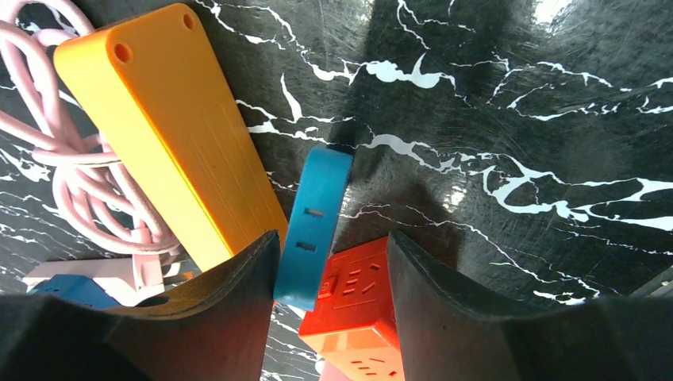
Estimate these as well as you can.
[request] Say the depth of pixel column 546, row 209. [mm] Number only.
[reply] 156
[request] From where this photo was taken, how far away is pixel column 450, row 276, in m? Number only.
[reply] 0.093
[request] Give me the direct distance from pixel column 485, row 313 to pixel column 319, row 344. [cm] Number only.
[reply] 13.7
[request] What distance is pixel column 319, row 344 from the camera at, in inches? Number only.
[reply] 7.2
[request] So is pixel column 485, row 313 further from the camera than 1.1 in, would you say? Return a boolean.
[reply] True
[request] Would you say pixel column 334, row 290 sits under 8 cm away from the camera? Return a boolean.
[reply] False
